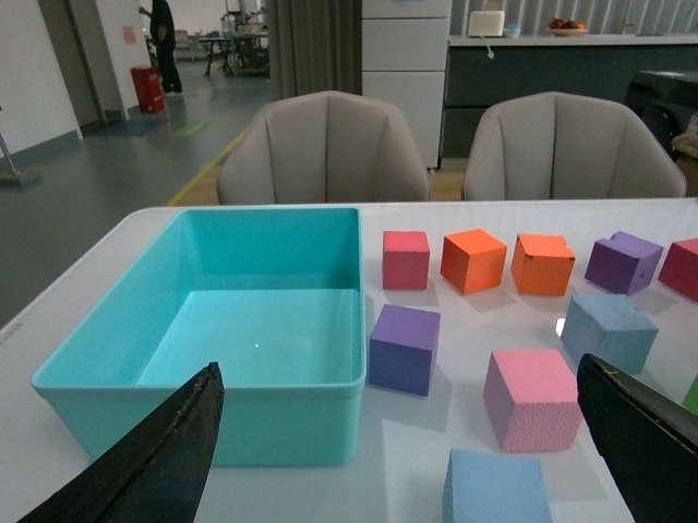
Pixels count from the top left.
I'm trying to figure out how much farther back the spot at <658, 220> is than the spot at <142, 488>. Any idea? Reply in plain English.
Answer:
Taking the spot at <142, 488> as the reference, the spot at <658, 220> is farther away by 69.7 cm.
What's the z-distance of the spot at <425, 264> from the camera? Reply in plain English.
Answer:
The photo places the spot at <425, 264> at a depth of 55.5 cm.
how far away is the spot at <140, 440> from the camera in this shot
Reply in plain English.
Answer:
The z-distance from the camera to the spot at <140, 440> is 7.4 cm.
